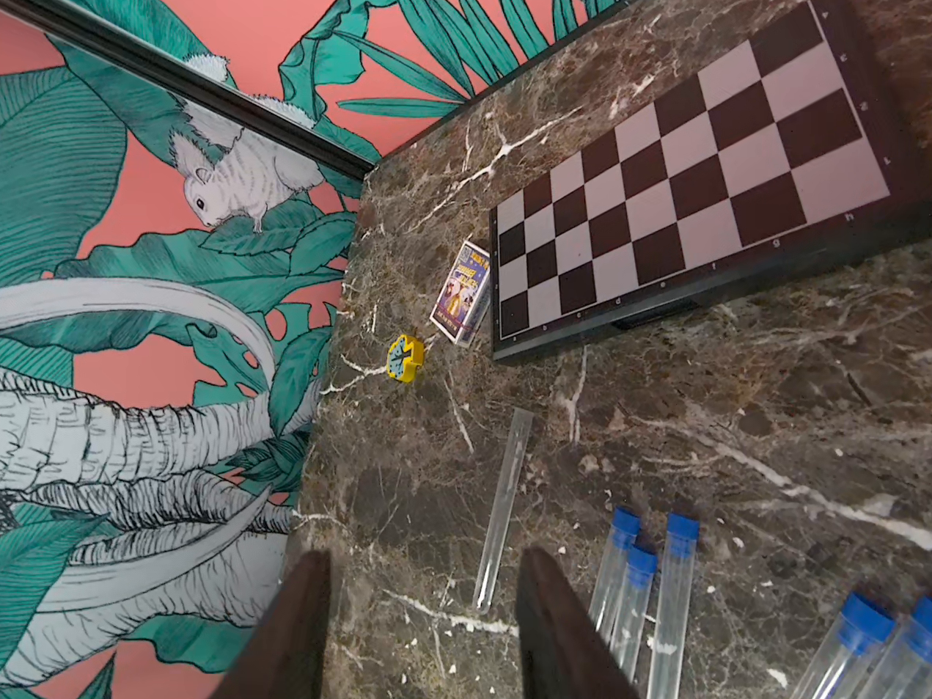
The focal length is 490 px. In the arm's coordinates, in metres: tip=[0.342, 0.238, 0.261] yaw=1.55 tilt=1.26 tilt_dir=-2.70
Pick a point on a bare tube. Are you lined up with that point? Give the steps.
Bare tube: at (505, 507)
Where the gripper would land, going straight down: (874, 597)
Error right in the image ≈ -0.219 m
Error up in the image ≈ 0.061 m
Image right, in the arm's axes = (cos(yaw), sin(yaw)) = (cos(1.55), sin(1.55)) = (0.021, 1.000)
Image up, in the arm's axes = (-sin(yaw), cos(yaw)) = (-1.000, 0.021)
Move = error right × image right + error up × image up = -0.219 × (0.021, 1.000) + 0.061 × (-1.000, 0.021) = (-0.066, -0.218) m
Target = tip + move = (0.342, 0.238) + (-0.066, -0.218) = (0.276, 0.020) m
Distance to move = √((-0.066)² + (-0.218)²) = 0.228 m
Lined up (within 0.02 m)? 0.228 ≥ 0.02, so no
